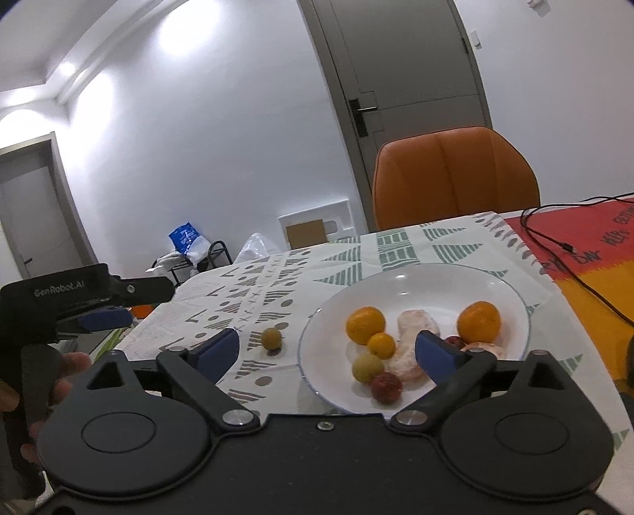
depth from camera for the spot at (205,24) 137.7 centimetres
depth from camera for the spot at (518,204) 67.1 centimetres
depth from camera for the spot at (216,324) 41.3 centimetres
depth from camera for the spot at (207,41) 143.5 centimetres
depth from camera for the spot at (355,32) 132.8 centimetres
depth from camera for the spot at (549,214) 43.4 centimetres
